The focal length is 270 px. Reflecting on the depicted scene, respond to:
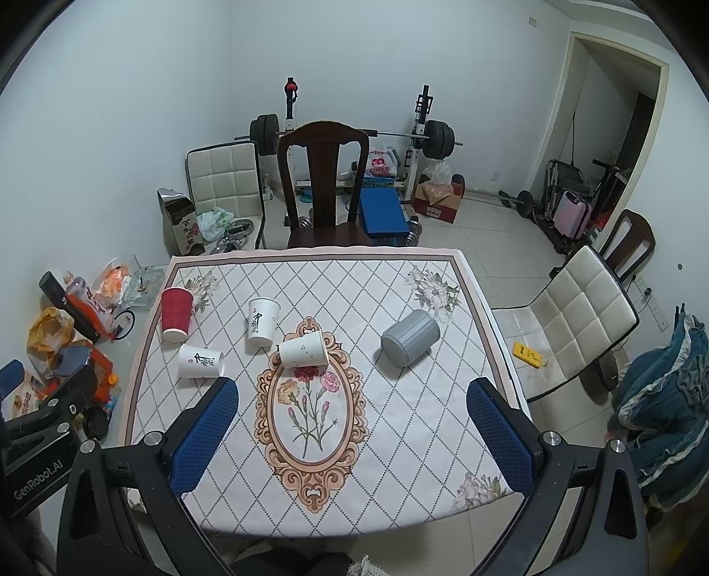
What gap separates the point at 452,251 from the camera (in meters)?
0.810

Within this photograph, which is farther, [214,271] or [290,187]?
[290,187]

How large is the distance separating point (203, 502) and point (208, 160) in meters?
1.438

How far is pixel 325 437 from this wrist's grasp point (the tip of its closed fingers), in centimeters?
39.6

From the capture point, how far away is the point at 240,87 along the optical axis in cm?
148.7

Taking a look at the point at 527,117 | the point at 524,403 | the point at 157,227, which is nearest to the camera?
the point at 524,403

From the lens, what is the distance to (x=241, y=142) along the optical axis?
112.7 centimetres

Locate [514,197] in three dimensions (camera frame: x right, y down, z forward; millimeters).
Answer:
(1821, -1161, 2529)

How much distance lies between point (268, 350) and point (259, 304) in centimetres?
10.1

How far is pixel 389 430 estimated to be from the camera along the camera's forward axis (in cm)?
47.2

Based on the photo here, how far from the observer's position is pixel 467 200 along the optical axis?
8.316ft

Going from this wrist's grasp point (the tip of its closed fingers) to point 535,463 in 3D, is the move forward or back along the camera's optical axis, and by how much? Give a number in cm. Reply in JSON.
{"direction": "back", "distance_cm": 7.2}

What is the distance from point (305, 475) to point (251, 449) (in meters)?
0.111

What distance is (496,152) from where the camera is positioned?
217.3 centimetres

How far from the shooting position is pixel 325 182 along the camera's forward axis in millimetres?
1205

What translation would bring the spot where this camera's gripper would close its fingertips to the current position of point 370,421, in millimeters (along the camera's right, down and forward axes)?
(33, 191, 353)

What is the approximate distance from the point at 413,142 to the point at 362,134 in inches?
41.04

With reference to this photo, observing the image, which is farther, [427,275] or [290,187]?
[290,187]

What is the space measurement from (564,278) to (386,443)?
97.2 centimetres

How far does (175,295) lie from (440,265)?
0.710 meters

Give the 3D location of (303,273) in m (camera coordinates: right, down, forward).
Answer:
(-0.128, -0.073, 0.710)

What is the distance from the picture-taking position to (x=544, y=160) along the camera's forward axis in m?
2.128

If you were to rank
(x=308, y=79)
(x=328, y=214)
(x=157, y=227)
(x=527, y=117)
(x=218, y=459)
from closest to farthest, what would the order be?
(x=218, y=459)
(x=157, y=227)
(x=328, y=214)
(x=308, y=79)
(x=527, y=117)

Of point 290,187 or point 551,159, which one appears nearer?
point 290,187

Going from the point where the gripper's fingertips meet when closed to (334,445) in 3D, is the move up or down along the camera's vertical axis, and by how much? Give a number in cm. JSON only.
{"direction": "down", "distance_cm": 22.7}

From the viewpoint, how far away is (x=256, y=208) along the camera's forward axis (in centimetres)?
135.1

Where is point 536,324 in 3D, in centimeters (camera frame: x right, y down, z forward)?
(82.0, 10.3, 101.4)
